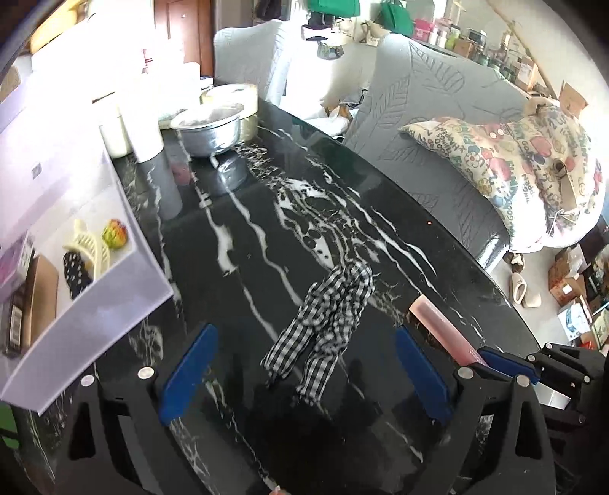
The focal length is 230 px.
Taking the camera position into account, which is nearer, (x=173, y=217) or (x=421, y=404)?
(x=421, y=404)

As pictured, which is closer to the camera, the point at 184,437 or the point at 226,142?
the point at 184,437

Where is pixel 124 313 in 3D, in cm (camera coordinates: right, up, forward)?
(-12.8, -4.0, 12.8)

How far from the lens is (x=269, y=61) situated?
383 millimetres

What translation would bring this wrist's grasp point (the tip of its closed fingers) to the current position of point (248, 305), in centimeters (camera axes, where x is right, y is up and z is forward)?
(-3.9, 0.1, 3.1)

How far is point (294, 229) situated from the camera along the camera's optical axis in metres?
0.204

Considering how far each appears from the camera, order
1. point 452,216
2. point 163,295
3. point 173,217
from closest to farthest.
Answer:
point 163,295 → point 173,217 → point 452,216

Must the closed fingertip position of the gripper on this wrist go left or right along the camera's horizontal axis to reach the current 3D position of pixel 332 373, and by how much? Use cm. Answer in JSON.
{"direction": "right", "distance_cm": 1.9}

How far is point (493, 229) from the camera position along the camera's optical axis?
0.281 m

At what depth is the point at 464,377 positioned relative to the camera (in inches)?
2.45

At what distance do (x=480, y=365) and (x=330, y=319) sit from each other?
113mm

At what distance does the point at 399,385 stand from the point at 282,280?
0.377 ft

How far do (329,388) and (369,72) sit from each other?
230.1 cm

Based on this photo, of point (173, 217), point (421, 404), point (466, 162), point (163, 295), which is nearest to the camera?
point (421, 404)

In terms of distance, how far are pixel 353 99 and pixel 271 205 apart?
6.165 ft

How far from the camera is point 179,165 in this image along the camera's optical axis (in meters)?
0.257

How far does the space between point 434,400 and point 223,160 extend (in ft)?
0.997

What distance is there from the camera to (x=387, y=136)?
39.0 cm

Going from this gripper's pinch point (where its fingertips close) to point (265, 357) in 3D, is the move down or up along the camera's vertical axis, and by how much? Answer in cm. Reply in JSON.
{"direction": "down", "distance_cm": 3.0}

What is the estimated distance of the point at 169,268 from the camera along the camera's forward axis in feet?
0.565

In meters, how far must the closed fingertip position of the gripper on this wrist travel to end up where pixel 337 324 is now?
0.024

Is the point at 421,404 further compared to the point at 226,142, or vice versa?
the point at 226,142

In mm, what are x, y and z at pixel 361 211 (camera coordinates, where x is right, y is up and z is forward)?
(58, 46, 224)

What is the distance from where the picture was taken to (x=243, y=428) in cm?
11.2

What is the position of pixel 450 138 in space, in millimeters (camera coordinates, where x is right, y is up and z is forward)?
(203, 165, 244)

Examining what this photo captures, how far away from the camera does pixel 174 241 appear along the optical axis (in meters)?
0.188

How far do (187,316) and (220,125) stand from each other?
209 mm
